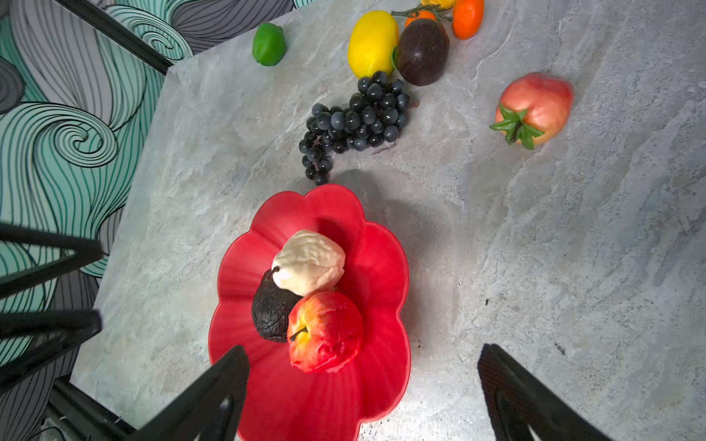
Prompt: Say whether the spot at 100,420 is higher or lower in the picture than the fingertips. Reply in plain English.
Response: The spot at 100,420 is lower in the picture.

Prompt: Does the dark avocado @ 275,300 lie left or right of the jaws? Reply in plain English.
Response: Aligning the TCP with the dark avocado @ 275,300 requires a shift to the left.

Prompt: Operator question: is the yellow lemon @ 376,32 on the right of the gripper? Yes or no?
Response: yes

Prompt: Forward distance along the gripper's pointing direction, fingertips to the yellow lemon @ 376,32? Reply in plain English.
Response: To be level with the yellow lemon @ 376,32, the gripper must still advance 315 millimeters.

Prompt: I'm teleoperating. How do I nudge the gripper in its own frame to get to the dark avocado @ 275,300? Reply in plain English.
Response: Measured from the fingertips in the tool frame, the dark avocado @ 275,300 lies 93 millimeters to the left, 107 millimeters down and 140 millimeters forward.

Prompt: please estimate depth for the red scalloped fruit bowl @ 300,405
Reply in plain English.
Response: The range from the camera to the red scalloped fruit bowl @ 300,405 is 254 millimeters.

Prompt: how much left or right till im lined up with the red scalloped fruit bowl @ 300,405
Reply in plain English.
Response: The left/right gap between the gripper fingers and the red scalloped fruit bowl @ 300,405 measures 62 millimeters to the left.

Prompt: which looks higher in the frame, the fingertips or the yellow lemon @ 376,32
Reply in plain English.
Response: The yellow lemon @ 376,32 is higher in the frame.

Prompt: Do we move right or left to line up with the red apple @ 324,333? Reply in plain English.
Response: The red apple @ 324,333 lies to the gripper's left.

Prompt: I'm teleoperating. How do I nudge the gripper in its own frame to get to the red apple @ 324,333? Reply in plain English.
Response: The TCP reaches the red apple @ 324,333 after a tool-frame translation of 32 millimeters to the left, 94 millimeters down and 90 millimeters forward.

